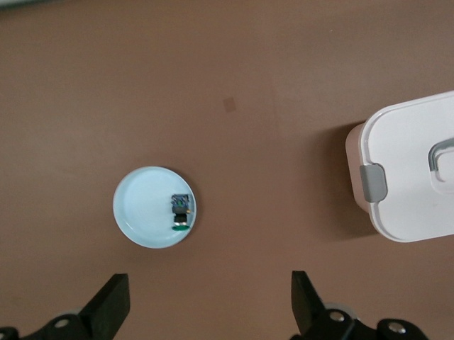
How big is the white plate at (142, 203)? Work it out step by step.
True size ≈ 18.5 cm
Edges: (124, 177), (184, 236)
Size in pixels = √((184 − 124)² + (236 − 177)²) = 84 px
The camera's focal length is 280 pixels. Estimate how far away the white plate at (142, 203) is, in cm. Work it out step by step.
Depth = focal length × true size / size in pixels = 280 × 18.5 / 84 = 61.7 cm
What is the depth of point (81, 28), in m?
0.58
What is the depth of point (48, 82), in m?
0.59
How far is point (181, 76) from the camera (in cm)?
58.7
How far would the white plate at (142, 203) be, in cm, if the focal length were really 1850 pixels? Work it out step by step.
Depth = focal length × true size / size in pixels = 1850 × 18.5 / 84 = 407.4 cm
